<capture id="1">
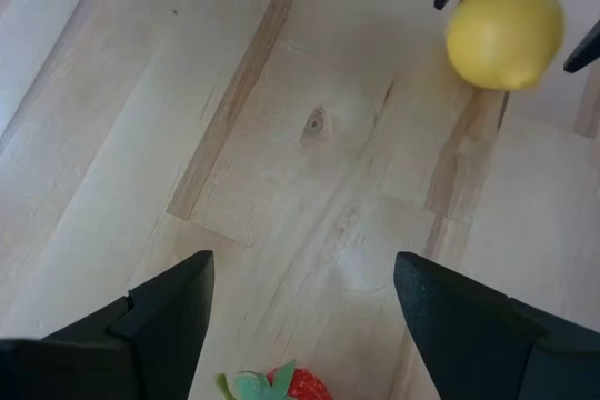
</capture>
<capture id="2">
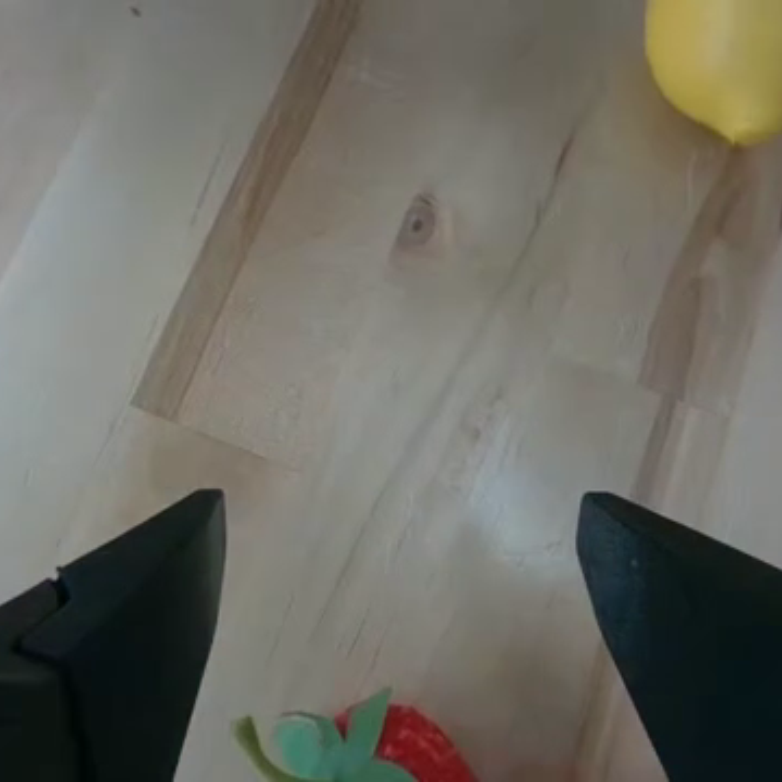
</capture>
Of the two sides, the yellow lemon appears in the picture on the right.
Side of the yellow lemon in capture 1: right.
